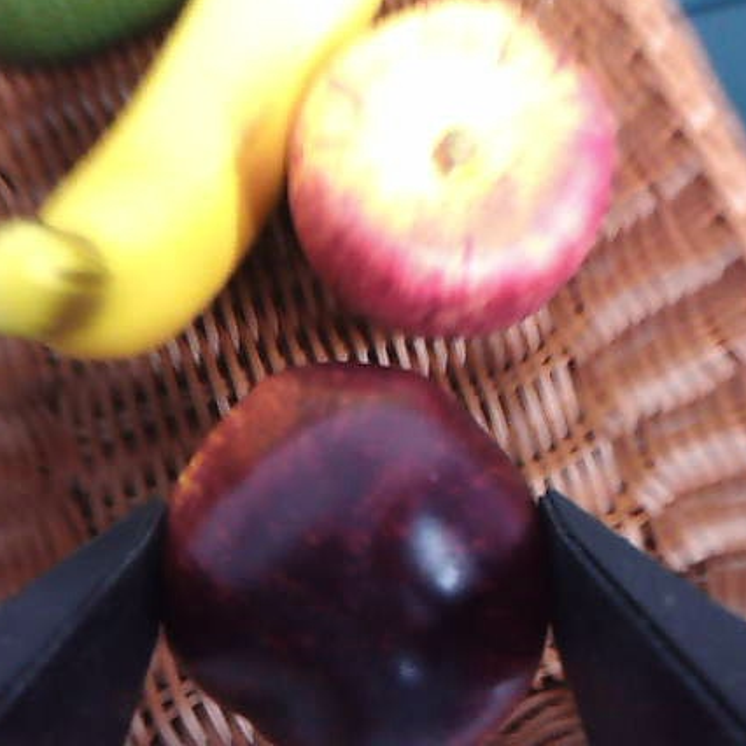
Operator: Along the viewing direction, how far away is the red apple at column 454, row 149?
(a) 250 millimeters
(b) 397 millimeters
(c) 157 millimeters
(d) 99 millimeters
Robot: (c)
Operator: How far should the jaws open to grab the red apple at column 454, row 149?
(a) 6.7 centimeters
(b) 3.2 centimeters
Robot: (a)
